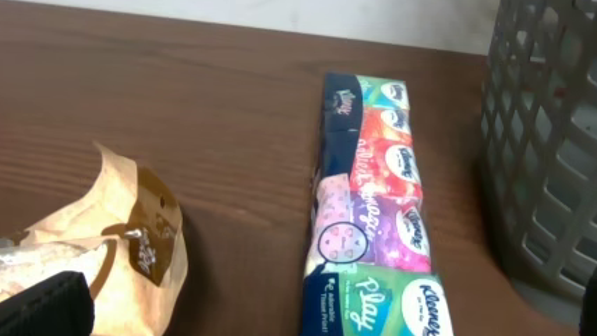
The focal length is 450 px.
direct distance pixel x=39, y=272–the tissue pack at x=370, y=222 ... 17.5 centimetres.
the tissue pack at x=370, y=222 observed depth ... 25.5 centimetres.
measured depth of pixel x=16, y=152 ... 37.2 centimetres.
